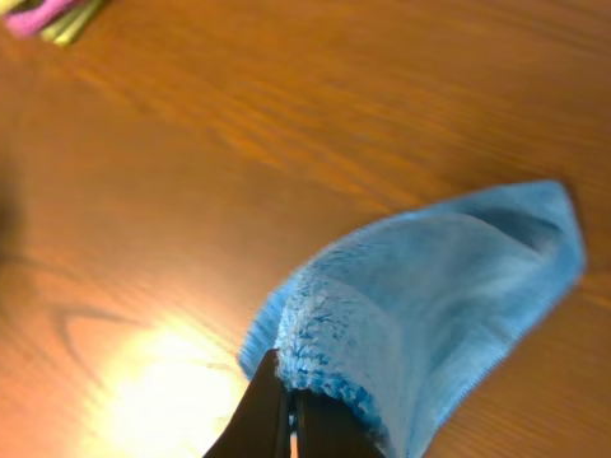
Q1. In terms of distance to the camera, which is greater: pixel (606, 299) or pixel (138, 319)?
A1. pixel (138, 319)

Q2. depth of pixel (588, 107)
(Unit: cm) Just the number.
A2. 34.5

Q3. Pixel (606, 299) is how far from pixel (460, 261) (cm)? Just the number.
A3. 11.1

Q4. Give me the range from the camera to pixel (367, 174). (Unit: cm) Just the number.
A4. 36.6

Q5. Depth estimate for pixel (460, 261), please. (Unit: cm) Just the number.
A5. 32.8

